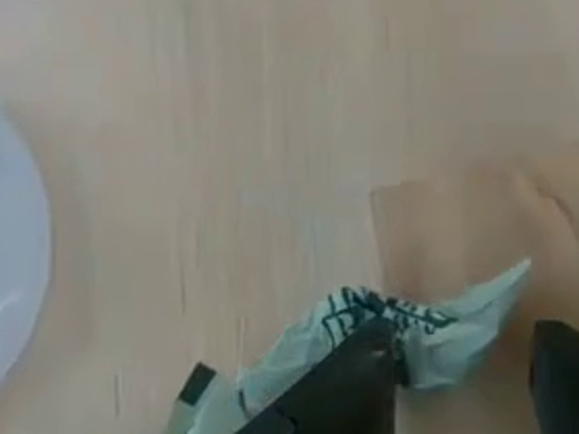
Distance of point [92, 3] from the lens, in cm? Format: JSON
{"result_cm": 15.9}

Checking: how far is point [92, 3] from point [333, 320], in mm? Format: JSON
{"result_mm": 92}

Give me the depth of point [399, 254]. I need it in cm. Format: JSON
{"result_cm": 11.8}

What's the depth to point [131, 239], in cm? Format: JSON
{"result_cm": 14.5}

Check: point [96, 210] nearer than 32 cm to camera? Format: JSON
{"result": true}

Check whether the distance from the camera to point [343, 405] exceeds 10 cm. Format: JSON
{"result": false}

